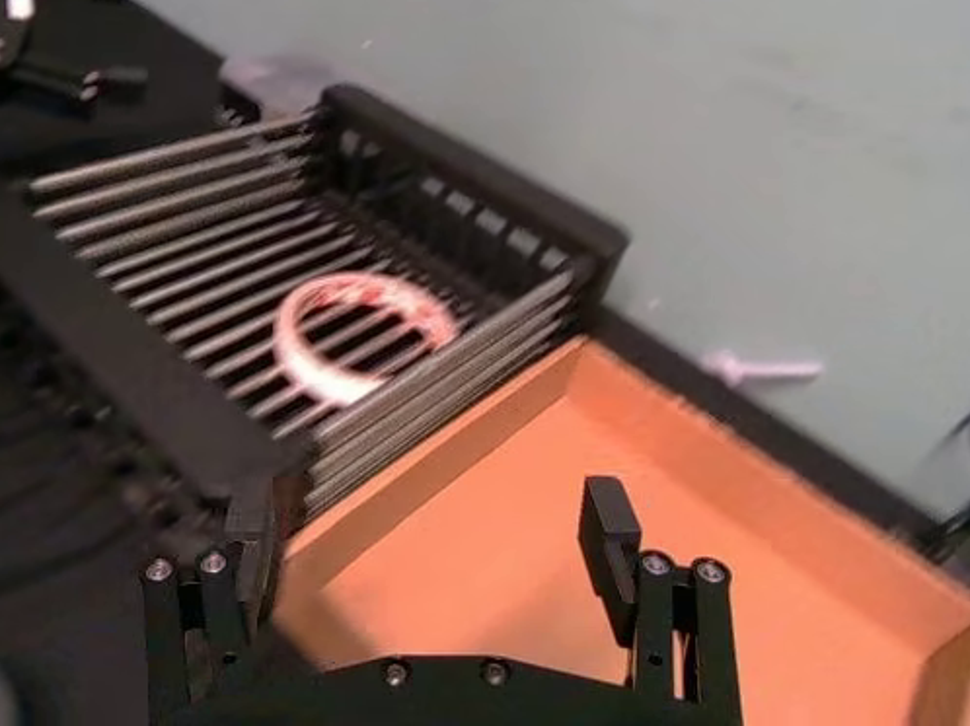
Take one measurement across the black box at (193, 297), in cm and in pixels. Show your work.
Actual size ~ 25.7 cm
Edges: (41, 402), (436, 131)
Size in pixels = sqrt((436 - 41)**2 + (402 - 131)**2) = 479 px
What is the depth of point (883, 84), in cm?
37.1
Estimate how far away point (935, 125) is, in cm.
35.9
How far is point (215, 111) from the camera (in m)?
0.641
